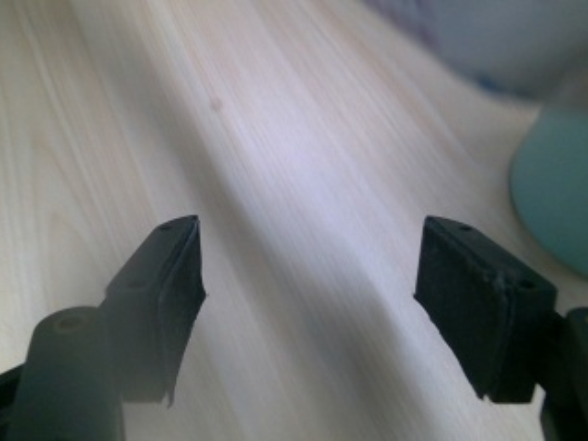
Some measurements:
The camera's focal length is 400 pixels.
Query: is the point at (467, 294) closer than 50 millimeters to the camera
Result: no
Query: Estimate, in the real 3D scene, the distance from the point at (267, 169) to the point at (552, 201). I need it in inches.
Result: about 4.1 inches
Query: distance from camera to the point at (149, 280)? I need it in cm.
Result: about 7.0 centimeters
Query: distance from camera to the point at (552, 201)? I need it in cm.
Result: about 13.3 centimeters
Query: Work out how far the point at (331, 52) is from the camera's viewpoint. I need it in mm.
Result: about 192 millimeters
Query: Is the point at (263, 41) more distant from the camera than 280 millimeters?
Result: no
